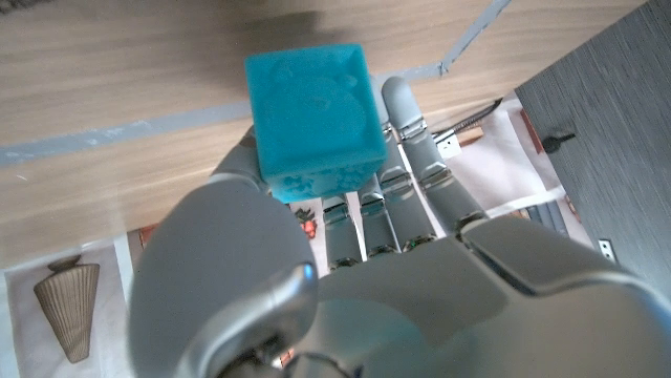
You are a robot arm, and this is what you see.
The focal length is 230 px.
Operator: For this photo, is point 608,140 or point 190,121 closer to the camera?
Robot: point 190,121
Operator: From where this photo was taken, how far away is point 549,98?
Robot: 133.4 cm
Operator: Relative to the camera, is point 412,33 farther off than point 463,146? Write 1 for yes and 0 for no.
Robot: 0
Operator: How far off is point 597,99 from whoever took this picture?
Robot: 117.6 cm
Operator: How far from the camera would you say point 136,169 is?
Robot: 20.2 cm
Operator: Kindly provide the distance between point 190,121 and point 412,33.
Robot: 16.4 cm
Operator: Find the real distance, not the image one, between point 463,146 and point 608,140.
Robot: 126.9 cm
Operator: Please determine how far apart point 136,169 and point 549,98 are.
Robot: 188.2 cm
